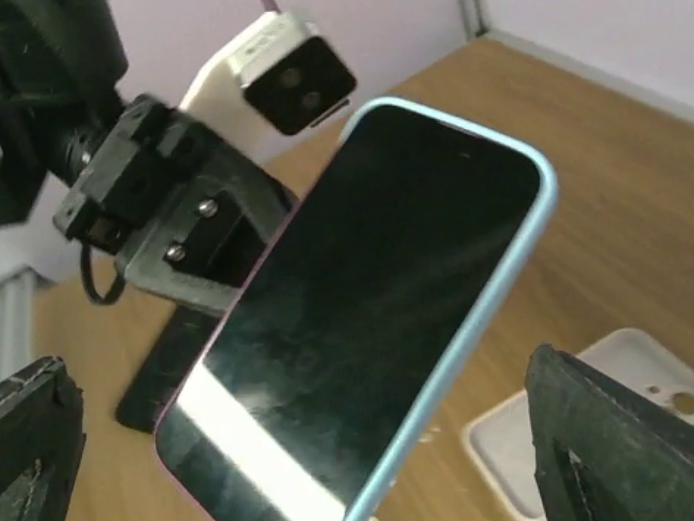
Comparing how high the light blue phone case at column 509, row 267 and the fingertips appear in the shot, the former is higher.
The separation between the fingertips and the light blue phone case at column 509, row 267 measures 3.5 inches.
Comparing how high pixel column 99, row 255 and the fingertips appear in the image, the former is higher.
